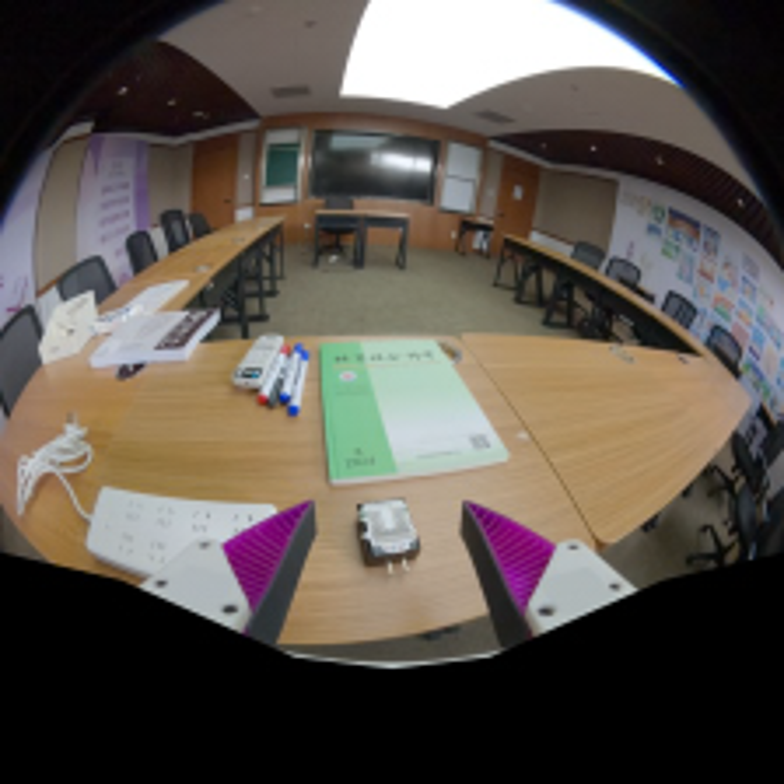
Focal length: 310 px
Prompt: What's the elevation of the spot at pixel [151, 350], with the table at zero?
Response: ~2.2 cm

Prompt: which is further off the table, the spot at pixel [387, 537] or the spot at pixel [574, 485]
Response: the spot at pixel [387, 537]

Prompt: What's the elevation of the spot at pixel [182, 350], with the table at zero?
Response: ~1.9 cm

